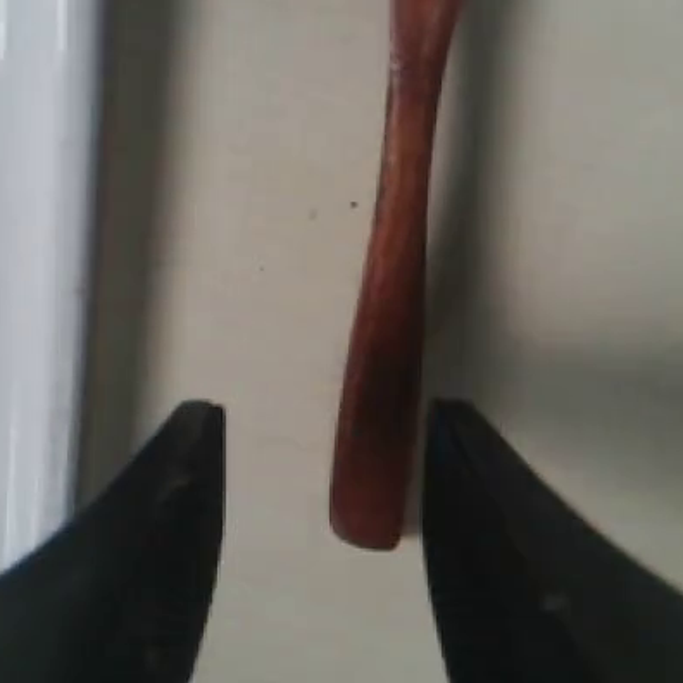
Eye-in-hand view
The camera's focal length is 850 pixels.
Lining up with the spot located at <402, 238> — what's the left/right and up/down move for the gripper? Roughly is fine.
Right: 0 inches, up: 1 inch.

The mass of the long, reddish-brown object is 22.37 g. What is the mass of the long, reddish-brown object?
22.37 g

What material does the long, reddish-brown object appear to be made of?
Wood, apparently

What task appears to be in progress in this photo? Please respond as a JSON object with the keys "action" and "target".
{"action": "grasping or releasing", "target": "long reddish-brown object"}

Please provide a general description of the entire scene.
A slender, reddish-brown object resembling a handle extends down from the top edge of the photo over a pale, plain surface. Two dark gripper jaws reach in from the lower corners on either side of its rounded end. A whitish strip runs along the left edge, and soft shadows fall across the surface.

